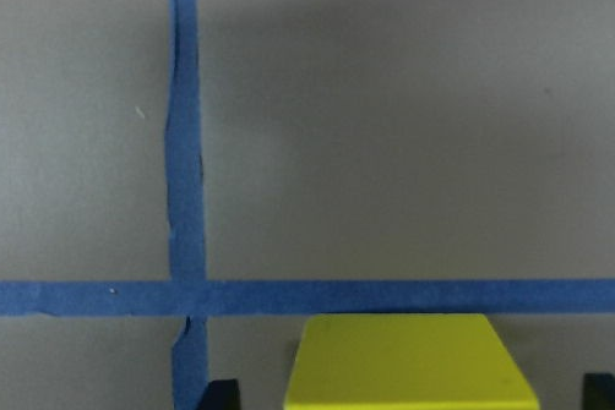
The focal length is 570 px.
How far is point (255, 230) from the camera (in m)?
0.154
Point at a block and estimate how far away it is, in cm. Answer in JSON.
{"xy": [397, 395], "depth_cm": 11.2}
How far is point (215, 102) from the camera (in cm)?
15.0
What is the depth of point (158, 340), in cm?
15.7
